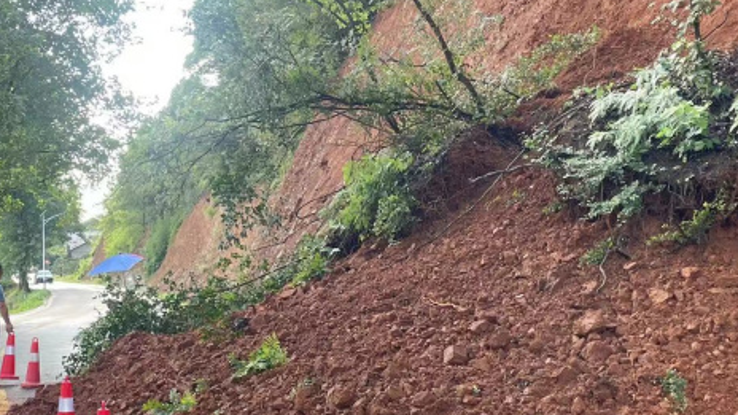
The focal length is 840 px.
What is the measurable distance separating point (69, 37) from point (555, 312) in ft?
51.2

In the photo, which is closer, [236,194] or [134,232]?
[236,194]

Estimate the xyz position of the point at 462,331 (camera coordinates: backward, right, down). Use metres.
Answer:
(-6.04, 0.67, 0.89)

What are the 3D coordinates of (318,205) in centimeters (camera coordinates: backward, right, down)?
(-1340, -79, -2)

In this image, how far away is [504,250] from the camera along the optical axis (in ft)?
23.5

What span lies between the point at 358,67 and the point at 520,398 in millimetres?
4994

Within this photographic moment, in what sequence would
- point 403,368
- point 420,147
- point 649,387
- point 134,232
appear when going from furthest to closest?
1. point 134,232
2. point 420,147
3. point 403,368
4. point 649,387

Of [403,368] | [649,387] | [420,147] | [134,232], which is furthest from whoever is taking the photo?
[134,232]

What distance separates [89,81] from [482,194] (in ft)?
44.3

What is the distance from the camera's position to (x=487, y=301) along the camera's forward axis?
6.45 m

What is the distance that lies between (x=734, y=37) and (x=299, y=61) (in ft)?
14.0

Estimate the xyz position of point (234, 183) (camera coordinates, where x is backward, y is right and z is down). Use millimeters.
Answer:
(-9732, -1548, -274)

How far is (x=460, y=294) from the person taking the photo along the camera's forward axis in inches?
267

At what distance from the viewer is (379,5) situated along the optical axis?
30.3 ft

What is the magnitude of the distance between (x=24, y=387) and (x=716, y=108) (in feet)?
28.1

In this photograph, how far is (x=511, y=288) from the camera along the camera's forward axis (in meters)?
6.52

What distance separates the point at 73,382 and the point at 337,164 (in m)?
7.23

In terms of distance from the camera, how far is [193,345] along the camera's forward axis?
324 inches

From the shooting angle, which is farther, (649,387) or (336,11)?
(336,11)

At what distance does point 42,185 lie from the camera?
808 inches

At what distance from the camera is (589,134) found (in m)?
7.35

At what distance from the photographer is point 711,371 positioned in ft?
15.9

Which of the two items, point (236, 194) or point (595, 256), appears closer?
point (595, 256)
